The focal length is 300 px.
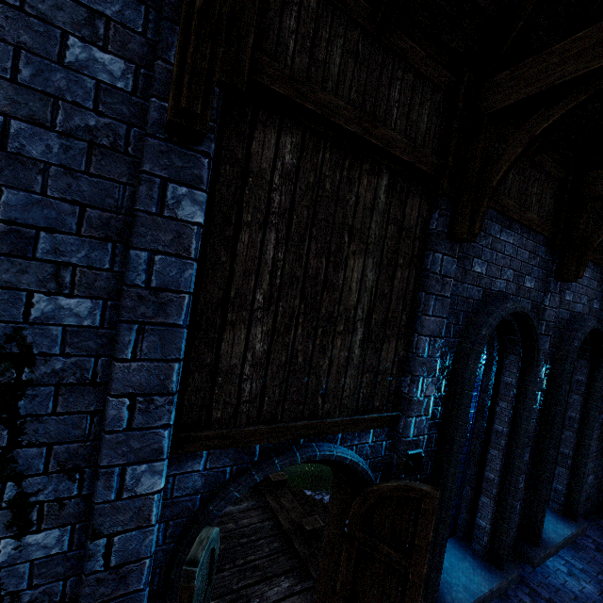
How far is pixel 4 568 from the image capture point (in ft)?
6.02

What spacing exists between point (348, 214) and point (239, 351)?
1655 mm

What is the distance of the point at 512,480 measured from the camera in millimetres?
4703

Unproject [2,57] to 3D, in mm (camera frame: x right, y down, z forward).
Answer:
(-1596, -1299, 1608)

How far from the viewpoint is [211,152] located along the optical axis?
2.13 m

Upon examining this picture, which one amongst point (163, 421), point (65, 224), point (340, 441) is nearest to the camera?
point (65, 224)

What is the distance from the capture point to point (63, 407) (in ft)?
6.23

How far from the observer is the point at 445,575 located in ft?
14.5

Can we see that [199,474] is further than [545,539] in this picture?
No

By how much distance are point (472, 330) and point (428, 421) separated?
51.3 inches

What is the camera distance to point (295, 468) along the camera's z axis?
2031 centimetres

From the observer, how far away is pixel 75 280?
1.87 m

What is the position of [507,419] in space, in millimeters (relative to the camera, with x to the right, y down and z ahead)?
(3254, 1869, 4766)

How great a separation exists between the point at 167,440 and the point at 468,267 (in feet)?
12.7

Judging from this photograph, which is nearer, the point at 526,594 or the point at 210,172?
the point at 210,172

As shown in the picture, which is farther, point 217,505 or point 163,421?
point 217,505

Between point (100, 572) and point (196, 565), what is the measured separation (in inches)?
31.1

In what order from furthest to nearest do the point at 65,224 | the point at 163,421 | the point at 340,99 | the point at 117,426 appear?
the point at 340,99 > the point at 163,421 > the point at 117,426 > the point at 65,224

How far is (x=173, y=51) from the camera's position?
1944mm

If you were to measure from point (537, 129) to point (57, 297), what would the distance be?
420cm

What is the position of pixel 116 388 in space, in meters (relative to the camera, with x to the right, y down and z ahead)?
(-1.21, 0.57, 1.98)

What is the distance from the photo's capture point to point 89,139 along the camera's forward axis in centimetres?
183

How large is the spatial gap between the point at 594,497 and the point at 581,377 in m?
3.89
